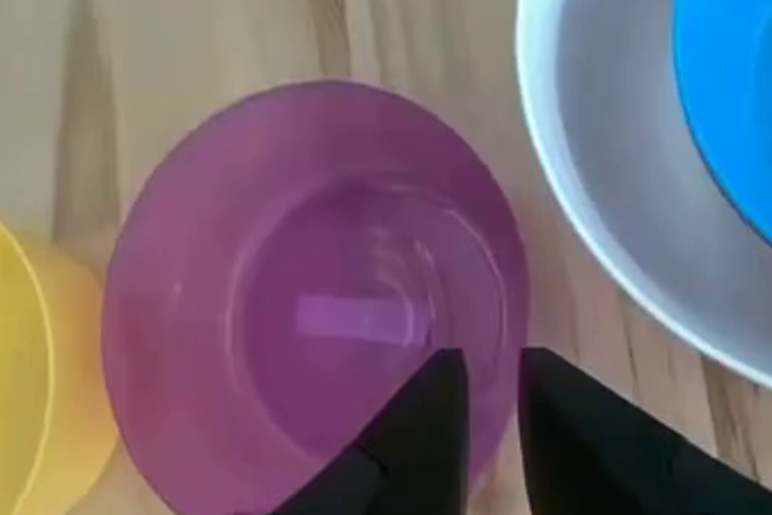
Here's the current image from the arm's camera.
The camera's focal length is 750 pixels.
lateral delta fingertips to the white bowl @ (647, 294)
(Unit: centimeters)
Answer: 3.1 right
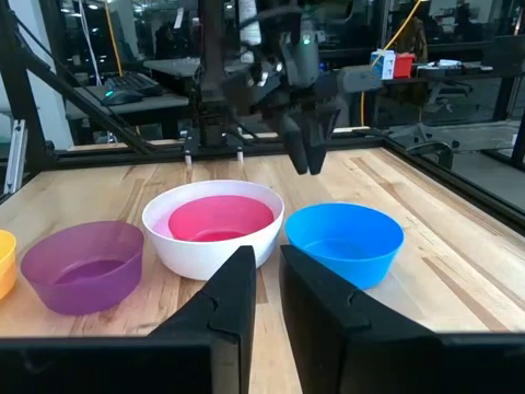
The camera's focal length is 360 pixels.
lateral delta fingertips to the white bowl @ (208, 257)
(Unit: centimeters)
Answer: 3.7 left
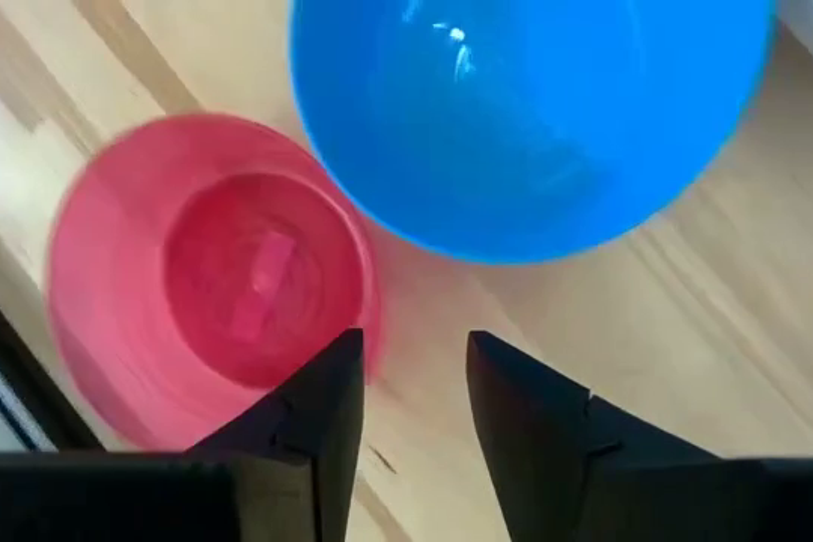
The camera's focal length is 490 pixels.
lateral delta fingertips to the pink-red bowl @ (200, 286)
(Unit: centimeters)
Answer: 8.9 left
